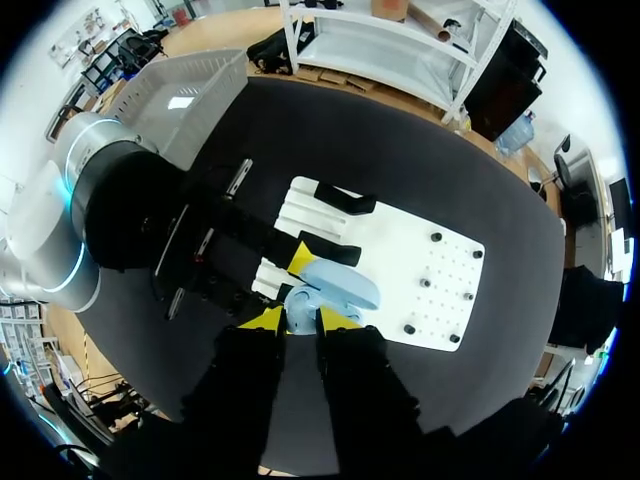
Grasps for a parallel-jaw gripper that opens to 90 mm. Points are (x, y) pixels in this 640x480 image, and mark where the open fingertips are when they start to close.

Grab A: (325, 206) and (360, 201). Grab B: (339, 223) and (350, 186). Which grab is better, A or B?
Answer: B

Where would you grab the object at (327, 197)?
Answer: [[337, 220], [347, 187]]

